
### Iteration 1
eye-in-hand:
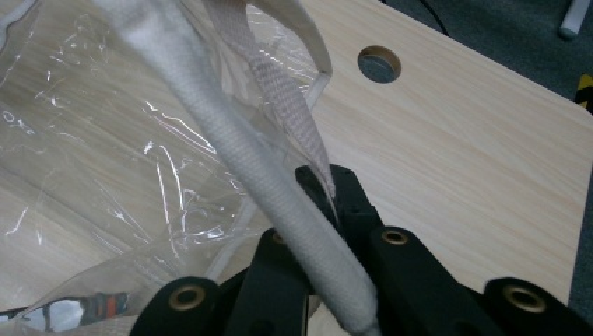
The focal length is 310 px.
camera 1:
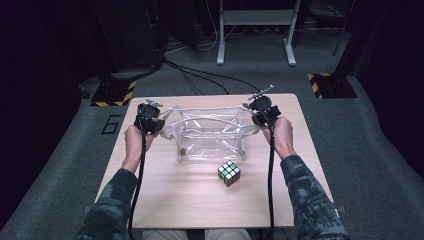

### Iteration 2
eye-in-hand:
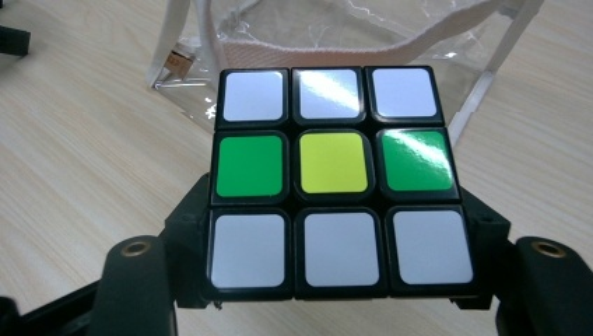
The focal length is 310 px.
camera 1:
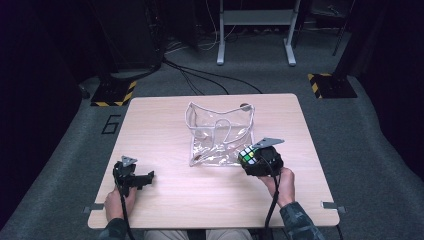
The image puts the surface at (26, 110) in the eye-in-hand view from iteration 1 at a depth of twenty-seven centimetres.
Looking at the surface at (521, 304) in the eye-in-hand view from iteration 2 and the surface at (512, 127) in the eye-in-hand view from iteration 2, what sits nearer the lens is the surface at (521, 304) in the eye-in-hand view from iteration 2.
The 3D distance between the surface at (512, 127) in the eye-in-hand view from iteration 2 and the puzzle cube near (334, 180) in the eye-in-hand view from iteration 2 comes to twenty-four centimetres.
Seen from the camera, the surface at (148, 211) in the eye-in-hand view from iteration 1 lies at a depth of twenty-five centimetres.
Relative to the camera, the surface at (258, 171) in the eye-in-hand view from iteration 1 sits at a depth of six centimetres.
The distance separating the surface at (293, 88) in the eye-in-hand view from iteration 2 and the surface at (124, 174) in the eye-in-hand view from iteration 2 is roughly twenty centimetres.
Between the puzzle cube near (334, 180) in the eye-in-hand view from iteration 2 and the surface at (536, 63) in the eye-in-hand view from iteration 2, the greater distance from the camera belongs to the surface at (536, 63) in the eye-in-hand view from iteration 2.
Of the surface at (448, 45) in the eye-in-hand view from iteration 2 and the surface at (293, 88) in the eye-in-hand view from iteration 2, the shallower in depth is the surface at (293, 88) in the eye-in-hand view from iteration 2.
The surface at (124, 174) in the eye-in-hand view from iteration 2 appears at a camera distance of twenty-four centimetres.
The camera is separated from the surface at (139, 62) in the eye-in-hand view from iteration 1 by thirty centimetres.
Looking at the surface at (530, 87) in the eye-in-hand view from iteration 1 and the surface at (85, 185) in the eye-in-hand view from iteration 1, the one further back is the surface at (530, 87) in the eye-in-hand view from iteration 1.
